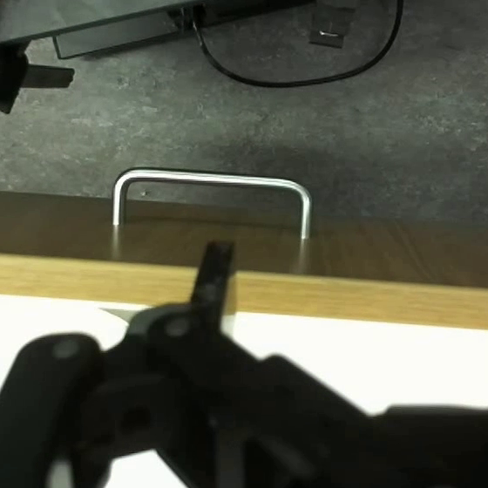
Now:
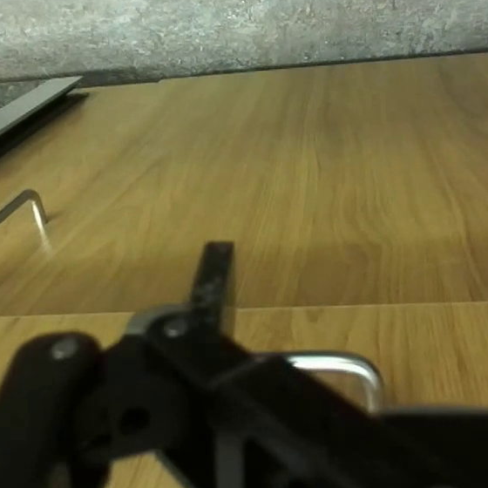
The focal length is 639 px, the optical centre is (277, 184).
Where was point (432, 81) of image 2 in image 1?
hidden
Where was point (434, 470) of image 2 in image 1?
on the gripper
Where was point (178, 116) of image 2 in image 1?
hidden
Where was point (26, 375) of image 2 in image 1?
on the gripper
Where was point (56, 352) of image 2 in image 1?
on the gripper
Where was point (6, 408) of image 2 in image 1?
on the gripper
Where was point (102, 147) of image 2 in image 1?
hidden
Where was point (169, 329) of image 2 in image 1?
on the gripper
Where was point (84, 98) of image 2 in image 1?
hidden
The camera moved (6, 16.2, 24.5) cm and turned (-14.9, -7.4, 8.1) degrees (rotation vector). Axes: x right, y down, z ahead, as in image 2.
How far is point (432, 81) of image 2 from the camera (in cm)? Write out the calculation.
Match in image 1: hidden, so can't triangulate
Depth by eye ≈ 70.9 cm
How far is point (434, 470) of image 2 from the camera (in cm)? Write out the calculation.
Match in image 1: it moves with the camera, so can't triangulate
Depth by eye ≈ 7.4 cm
